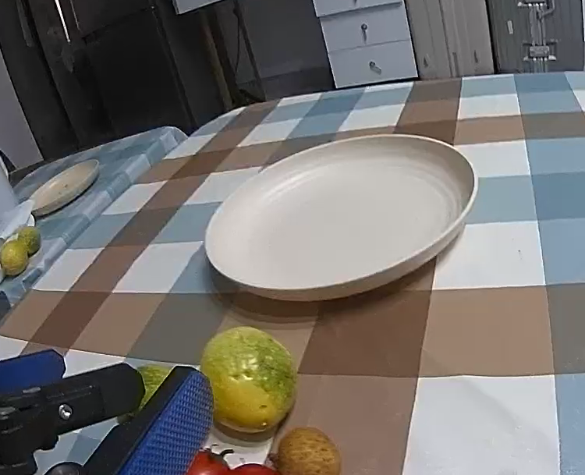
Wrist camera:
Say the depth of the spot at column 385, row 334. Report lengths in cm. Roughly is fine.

24

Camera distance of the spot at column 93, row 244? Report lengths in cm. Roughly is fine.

46

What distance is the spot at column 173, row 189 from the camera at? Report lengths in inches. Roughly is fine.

20

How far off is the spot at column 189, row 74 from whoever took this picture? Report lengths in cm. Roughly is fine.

207

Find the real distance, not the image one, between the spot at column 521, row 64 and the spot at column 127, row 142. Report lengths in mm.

1336

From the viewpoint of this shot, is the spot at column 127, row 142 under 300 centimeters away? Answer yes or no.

yes

